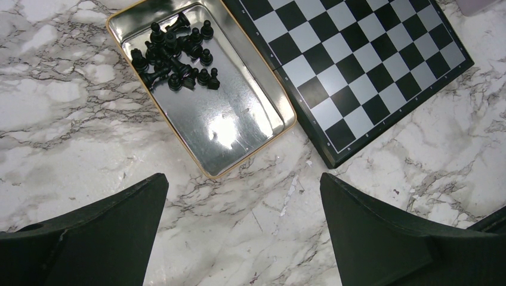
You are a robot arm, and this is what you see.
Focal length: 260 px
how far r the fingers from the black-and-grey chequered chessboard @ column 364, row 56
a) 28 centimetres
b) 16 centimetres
a
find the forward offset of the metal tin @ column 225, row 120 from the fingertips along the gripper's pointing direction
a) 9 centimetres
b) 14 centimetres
b
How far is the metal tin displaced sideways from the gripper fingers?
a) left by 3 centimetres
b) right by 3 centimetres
a
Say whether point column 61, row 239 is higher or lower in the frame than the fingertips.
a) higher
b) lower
b
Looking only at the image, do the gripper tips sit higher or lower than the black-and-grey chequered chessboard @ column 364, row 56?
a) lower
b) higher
a
